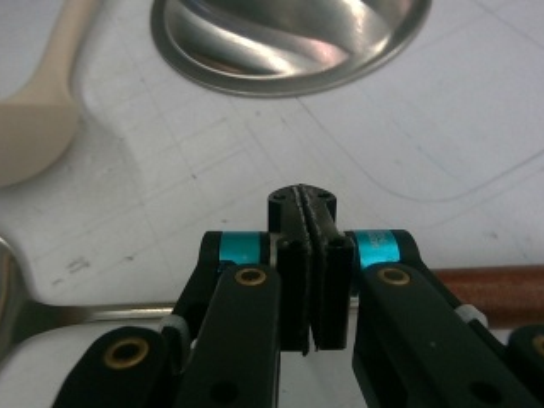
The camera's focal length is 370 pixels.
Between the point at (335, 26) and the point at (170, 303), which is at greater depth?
point at (335, 26)
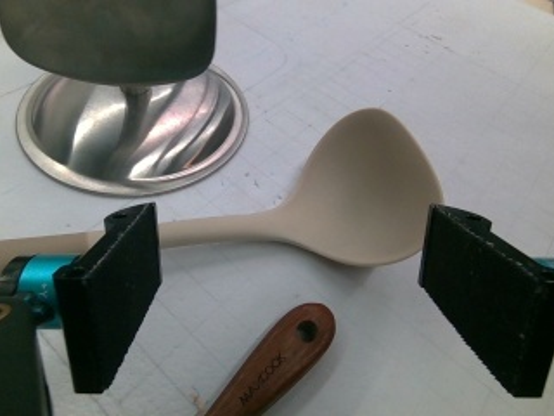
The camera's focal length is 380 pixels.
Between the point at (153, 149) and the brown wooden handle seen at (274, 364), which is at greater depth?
point at (153, 149)
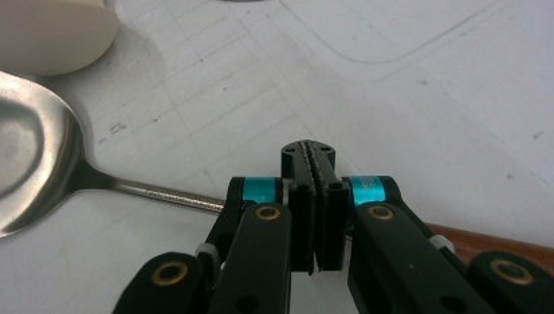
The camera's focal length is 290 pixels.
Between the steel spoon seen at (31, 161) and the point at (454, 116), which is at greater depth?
steel spoon seen at (31, 161)
